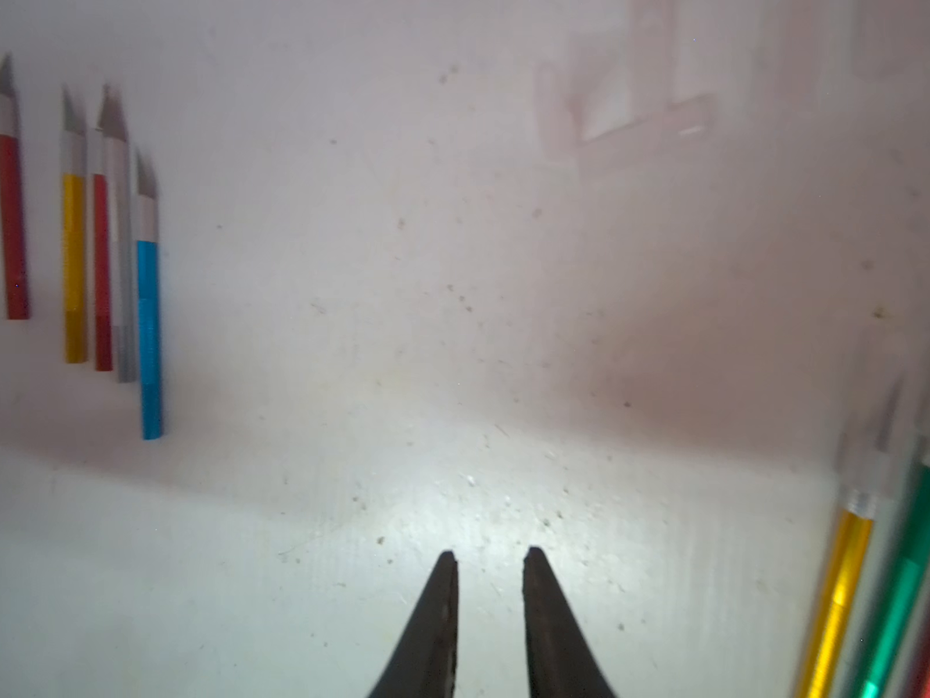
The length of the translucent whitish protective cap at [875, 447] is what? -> 58 mm
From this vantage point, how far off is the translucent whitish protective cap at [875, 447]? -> 127 mm
